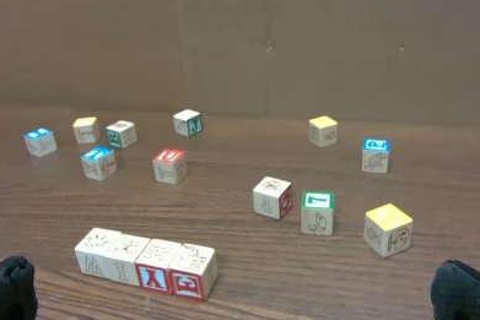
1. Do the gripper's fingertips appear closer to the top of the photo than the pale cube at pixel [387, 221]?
No.
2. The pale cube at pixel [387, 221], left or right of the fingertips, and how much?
The lateral move that lines the hand up with the pale cube at pixel [387, 221] is 12.4 centimetres right.
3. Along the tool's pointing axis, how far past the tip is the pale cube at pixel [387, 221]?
In the pointing direction, the distance still to close between the jaws and the pale cube at pixel [387, 221] is 21.3 centimetres.
